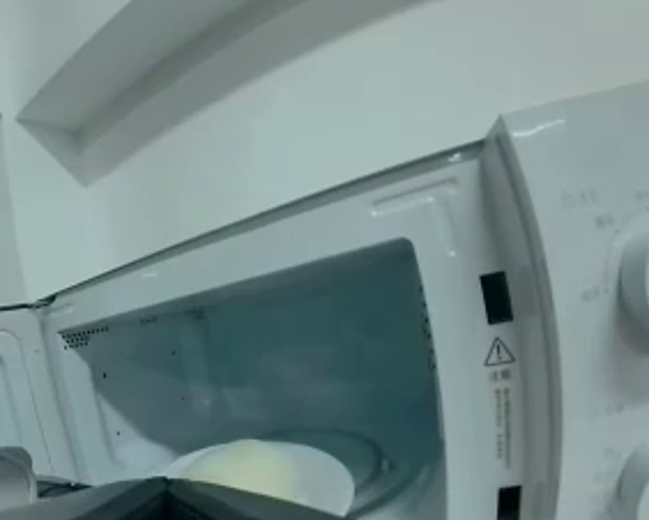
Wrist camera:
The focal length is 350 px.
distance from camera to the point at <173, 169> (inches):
24
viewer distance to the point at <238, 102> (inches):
23
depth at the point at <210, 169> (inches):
23
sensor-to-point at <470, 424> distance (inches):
7
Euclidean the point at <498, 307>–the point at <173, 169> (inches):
23
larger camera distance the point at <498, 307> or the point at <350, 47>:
point at <350, 47>
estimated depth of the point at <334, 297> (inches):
18
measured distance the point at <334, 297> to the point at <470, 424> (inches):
12
